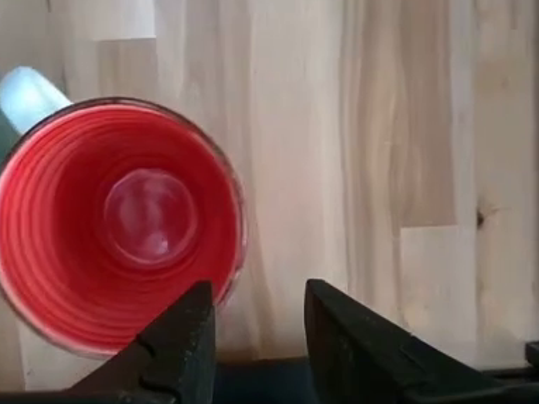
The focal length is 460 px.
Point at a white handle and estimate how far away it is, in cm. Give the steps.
Position in the image: (33, 100)
Opposite edges: (3, 112), (48, 82)
Apparent span = √((48 − 3)² + (112 − 82)²) = 54 px
Physical span ≈ 2.0 cm
Depth = focal length × physical span ÷ apparent span = 460 × 2.0 ÷ 54 = 17.0 cm
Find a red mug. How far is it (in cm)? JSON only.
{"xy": [117, 228], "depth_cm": 22.7}
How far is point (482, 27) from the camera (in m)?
0.25
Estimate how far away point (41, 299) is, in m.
0.16
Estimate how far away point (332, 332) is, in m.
0.09
